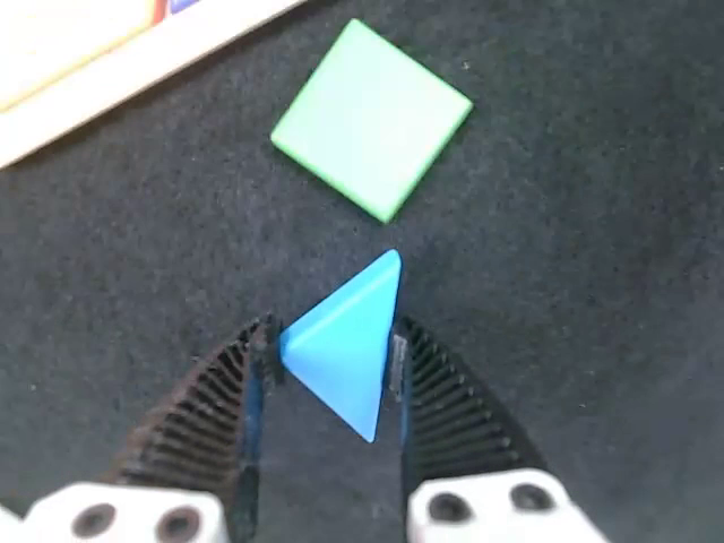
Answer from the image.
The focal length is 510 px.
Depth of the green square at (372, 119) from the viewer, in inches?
approximately 5.7in
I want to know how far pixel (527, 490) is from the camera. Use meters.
approximately 0.078m
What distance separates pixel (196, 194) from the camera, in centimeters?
approximately 15.8cm
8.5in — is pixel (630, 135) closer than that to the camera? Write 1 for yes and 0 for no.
1
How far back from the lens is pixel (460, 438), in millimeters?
approximately 91mm
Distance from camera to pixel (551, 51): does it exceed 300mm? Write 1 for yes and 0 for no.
0
